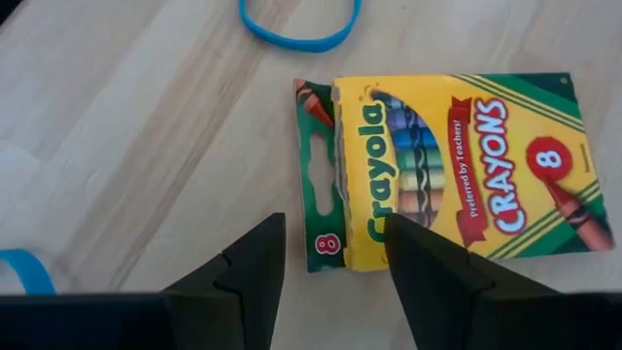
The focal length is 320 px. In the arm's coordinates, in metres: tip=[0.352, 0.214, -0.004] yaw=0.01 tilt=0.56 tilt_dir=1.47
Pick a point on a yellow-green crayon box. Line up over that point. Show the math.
Yellow-green crayon box: at (457, 165)
Where the gripper would land: (336, 227)
Error right in the image ≈ 0.045 m
Error up in the image ≈ 0.023 m
Image right, in the arm's axes = (cos(yaw), sin(yaw)) = (cos(0.01), sin(0.01)) = (1.000, 0.010)
Image up, in the arm's axes = (-sin(yaw), cos(yaw)) = (-0.010, 1.000)
Move = error right * image right + error up * image up = 0.045 * (1.000, 0.010) + 0.023 * (-0.010, 1.000) = (0.045, 0.023) m
New position = tip + move = (0.352, 0.214) + (0.045, 0.023) = (0.397, 0.237) m
Length of the move = sqrt(0.045^2 + 0.023^2) = 0.051 m
Lined up before moving (within 0.02 m)? 0.051 >= 0.02, so no
